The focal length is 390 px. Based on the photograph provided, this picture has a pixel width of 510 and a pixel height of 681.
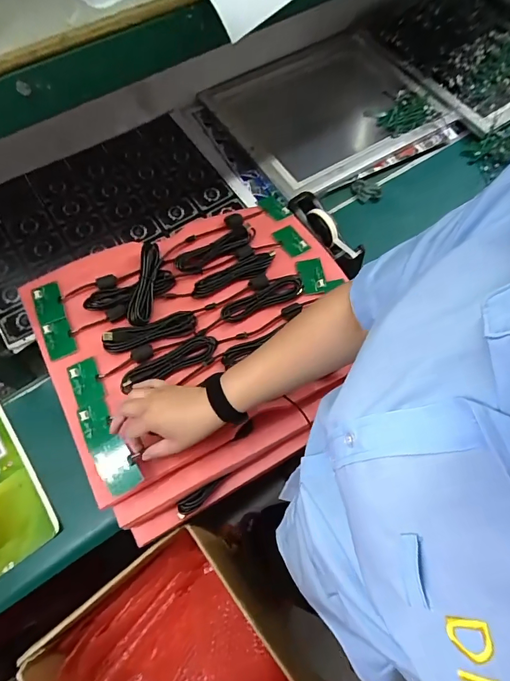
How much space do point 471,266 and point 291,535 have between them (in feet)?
1.45

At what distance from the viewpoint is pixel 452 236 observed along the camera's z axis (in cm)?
31.0

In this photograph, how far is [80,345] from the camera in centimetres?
62.1

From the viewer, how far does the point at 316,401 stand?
0.64m

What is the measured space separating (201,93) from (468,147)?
701mm

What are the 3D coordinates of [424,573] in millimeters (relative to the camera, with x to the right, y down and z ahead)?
(91, 125, 209)

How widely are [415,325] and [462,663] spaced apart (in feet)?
0.62

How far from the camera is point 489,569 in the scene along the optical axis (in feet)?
0.61

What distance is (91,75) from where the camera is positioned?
0.43 metres

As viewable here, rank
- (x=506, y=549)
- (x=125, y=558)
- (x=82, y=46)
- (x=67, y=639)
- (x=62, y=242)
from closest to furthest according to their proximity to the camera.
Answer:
1. (x=506, y=549)
2. (x=82, y=46)
3. (x=67, y=639)
4. (x=62, y=242)
5. (x=125, y=558)

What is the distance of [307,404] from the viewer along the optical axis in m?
0.63

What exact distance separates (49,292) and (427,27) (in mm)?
1210

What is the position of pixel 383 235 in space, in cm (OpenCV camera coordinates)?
(31.5, -25.7, 95.5)

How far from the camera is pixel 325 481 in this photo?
0.38 m

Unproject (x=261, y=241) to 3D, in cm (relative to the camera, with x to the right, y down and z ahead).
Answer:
(1.1, -18.3, 72.0)

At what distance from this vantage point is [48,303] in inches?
24.90

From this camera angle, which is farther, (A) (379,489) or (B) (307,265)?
(B) (307,265)

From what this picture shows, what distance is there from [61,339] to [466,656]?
61.7 cm

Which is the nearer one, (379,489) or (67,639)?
(379,489)

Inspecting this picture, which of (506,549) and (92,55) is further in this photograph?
(92,55)

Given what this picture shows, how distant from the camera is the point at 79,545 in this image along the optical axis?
2.110ft

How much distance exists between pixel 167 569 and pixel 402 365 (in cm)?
62.8

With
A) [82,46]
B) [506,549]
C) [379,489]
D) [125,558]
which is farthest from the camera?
[125,558]
